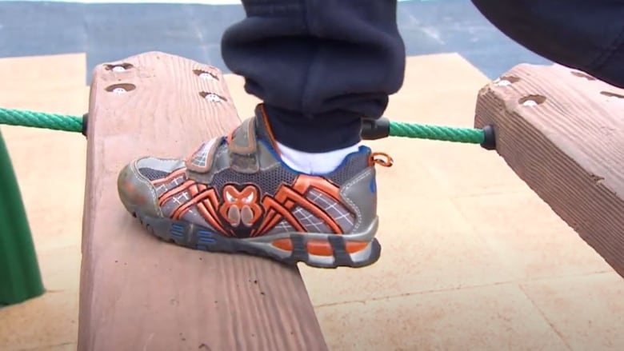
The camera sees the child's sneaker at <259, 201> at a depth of 886 mm.
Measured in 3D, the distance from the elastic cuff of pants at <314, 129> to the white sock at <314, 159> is 24 mm.
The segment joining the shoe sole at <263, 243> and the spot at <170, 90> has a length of 344 mm.
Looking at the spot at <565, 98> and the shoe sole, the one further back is the spot at <565, 98>.
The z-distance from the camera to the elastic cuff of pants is 872 mm.
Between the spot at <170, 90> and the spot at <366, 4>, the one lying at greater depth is the spot at <170, 90>.
